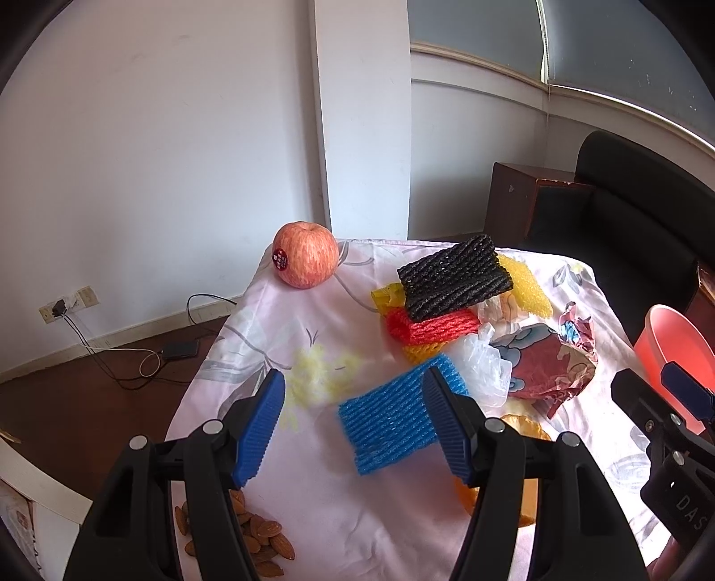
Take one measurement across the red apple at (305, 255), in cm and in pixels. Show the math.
Physical size ≈ 7.9 cm
Opposite edges: (272, 255), (338, 255)
Apparent size = 338 - 272 = 66 px
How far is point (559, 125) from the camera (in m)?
0.945
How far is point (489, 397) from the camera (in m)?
0.167
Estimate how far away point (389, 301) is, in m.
0.269
